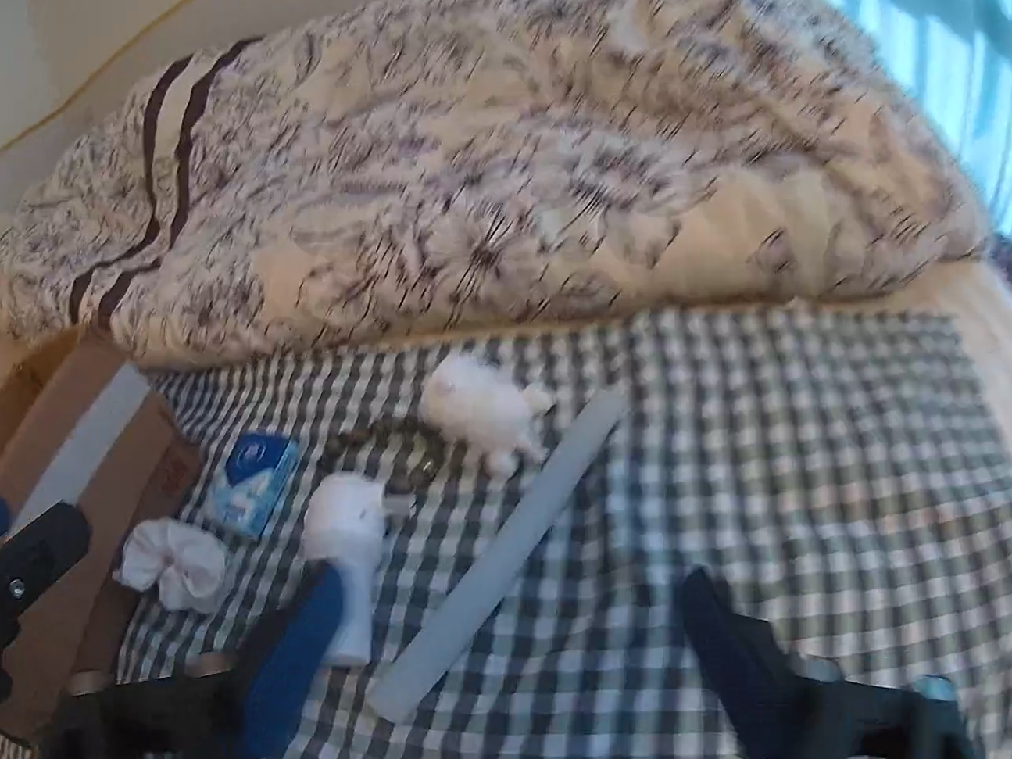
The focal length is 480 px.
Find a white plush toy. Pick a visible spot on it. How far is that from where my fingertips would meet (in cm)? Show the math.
Where the fingertips would meet: pixel (516, 569), depth ≈ 12.9 cm
White plush toy: pixel (472, 402), depth ≈ 26.5 cm
Ahead = object depth − fingertip depth = 26.5 − 12.9 = 13.6 cm
Right of the fingertips ≈ -2.3 cm
Down from the fingertips ≈ -5.5 cm
Distance = √(ahead² + right² + down²) = √(13.6² + (-2.3)² + (-5.5)²) = 14.8 cm
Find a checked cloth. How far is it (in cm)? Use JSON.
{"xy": [827, 463], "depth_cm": 22.1}
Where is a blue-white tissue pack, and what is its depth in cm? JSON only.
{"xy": [259, 466], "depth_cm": 29.5}
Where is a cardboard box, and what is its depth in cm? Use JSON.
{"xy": [124, 445], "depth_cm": 25.4}
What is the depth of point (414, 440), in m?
0.306
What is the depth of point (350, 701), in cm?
20.5
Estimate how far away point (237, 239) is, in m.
0.417
